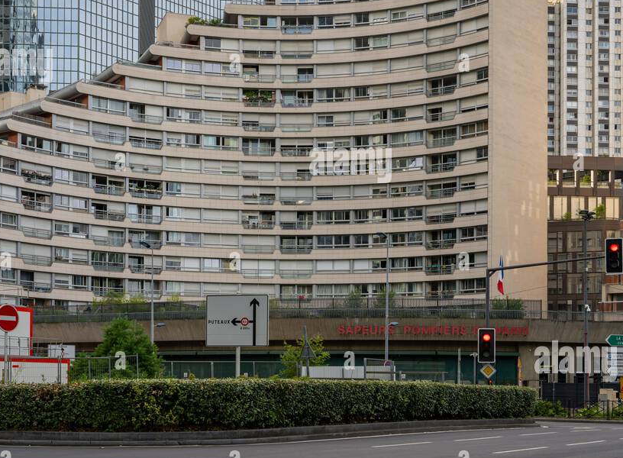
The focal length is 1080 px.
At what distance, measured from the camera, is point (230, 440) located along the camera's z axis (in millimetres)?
26872

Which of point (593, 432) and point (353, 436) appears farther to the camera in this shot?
point (593, 432)

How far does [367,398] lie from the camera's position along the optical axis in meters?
32.4

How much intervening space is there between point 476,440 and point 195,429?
766cm

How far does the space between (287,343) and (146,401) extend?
51.8 m

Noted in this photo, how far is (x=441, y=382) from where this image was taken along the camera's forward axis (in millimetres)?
37089

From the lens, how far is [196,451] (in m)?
24.0

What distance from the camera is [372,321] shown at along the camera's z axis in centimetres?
7686

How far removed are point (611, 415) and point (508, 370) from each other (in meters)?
27.5

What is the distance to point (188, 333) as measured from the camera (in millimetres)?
79184

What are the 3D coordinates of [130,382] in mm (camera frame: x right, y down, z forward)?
(-4455, 3761, 26889)

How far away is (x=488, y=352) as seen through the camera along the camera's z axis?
38032 mm

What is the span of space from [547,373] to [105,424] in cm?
5746

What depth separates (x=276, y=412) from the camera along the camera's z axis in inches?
1131

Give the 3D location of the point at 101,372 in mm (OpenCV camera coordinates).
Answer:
(-8859, 6083, 46290)

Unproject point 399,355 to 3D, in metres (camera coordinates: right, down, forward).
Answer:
(6.48, 9.27, 79.42)

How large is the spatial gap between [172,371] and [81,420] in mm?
22448

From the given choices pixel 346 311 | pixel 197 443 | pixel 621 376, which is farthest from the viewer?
pixel 346 311

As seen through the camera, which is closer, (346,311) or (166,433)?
(166,433)

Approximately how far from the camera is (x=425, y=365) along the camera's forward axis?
71.4 metres

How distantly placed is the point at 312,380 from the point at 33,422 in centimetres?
762

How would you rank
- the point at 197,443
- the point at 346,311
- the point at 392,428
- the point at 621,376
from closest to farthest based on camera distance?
the point at 197,443 → the point at 392,428 → the point at 621,376 → the point at 346,311

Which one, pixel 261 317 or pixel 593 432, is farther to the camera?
pixel 593 432
